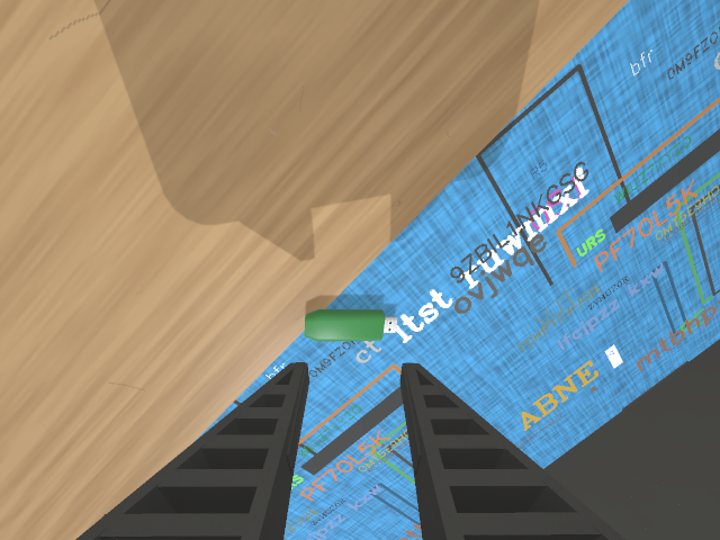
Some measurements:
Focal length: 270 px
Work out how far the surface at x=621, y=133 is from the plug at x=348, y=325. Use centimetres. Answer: Approximately 15.2 cm
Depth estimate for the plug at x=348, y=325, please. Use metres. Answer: Approximately 0.122 m
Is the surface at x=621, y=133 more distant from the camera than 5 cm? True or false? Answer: True
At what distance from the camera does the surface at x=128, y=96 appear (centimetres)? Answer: Approximately 8.9 cm
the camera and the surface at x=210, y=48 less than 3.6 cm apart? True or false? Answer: False
